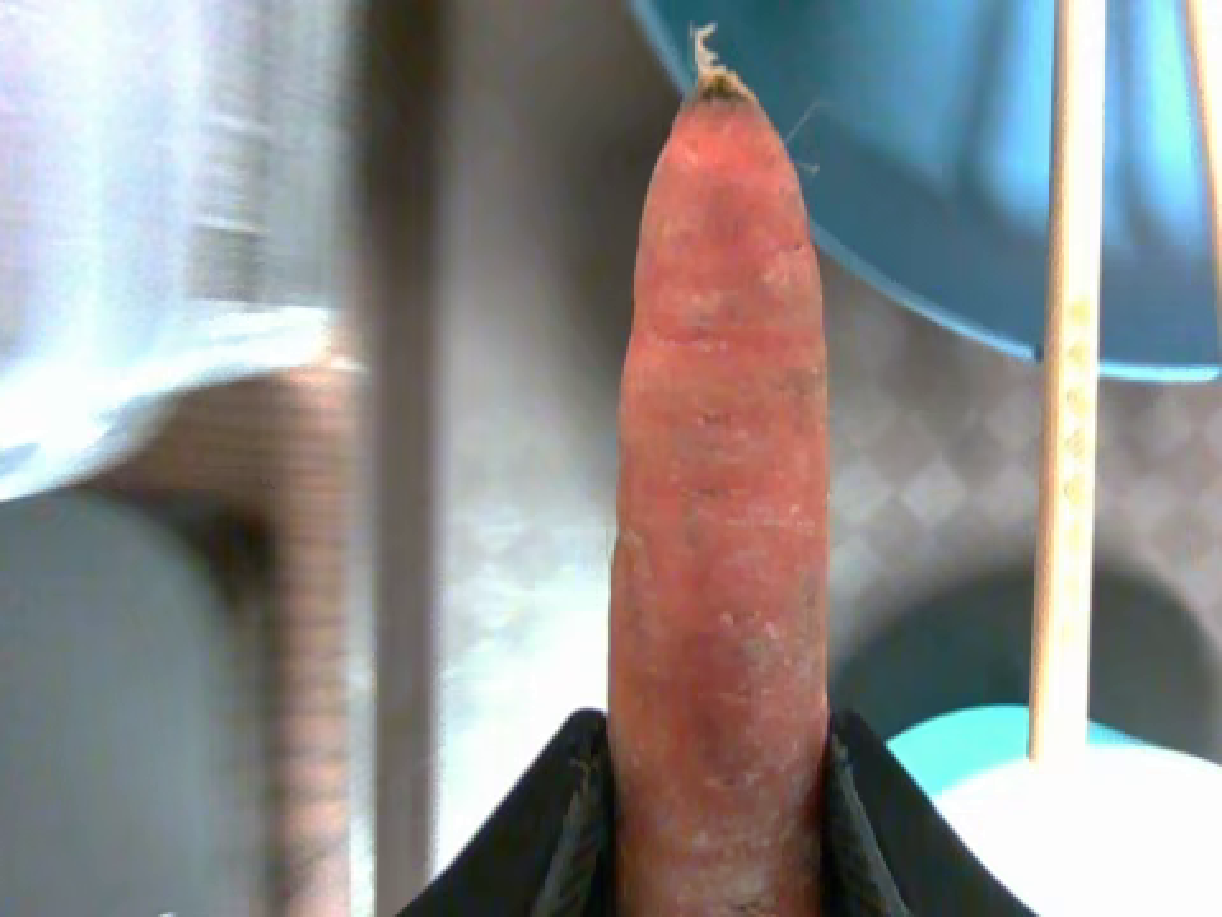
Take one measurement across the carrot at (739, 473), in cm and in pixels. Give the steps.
Actual size ≈ 2.1 cm
Opposite edges: (619, 472), (825, 474)
Size in pixels = √((825 − 619)² + (474 − 472)²) = 206 px
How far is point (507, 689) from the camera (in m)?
0.185
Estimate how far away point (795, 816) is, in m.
0.078
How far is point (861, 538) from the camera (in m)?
0.188
